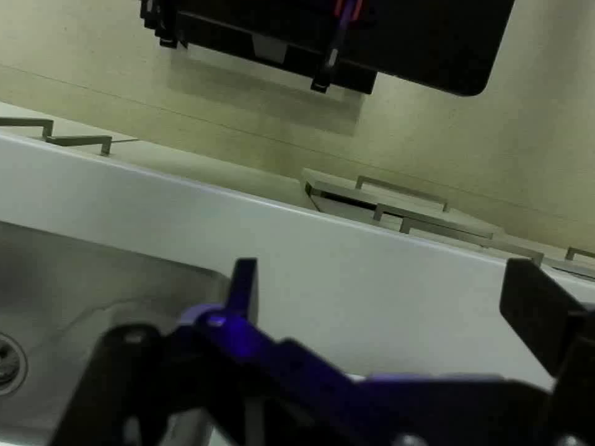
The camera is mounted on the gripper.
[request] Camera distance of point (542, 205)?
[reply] 1.617 metres, roughly.
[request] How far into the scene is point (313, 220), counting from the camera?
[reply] It's 0.576 metres away.
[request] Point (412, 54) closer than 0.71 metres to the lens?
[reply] Yes
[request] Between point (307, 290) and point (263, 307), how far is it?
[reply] roughly 0.062 metres
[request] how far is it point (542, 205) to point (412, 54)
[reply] The distance is about 1.289 metres.
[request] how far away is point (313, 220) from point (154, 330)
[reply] Looks like 0.469 metres.
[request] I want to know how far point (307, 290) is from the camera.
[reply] It's 0.593 metres away.
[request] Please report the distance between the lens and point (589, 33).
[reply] 1.486 metres or so.
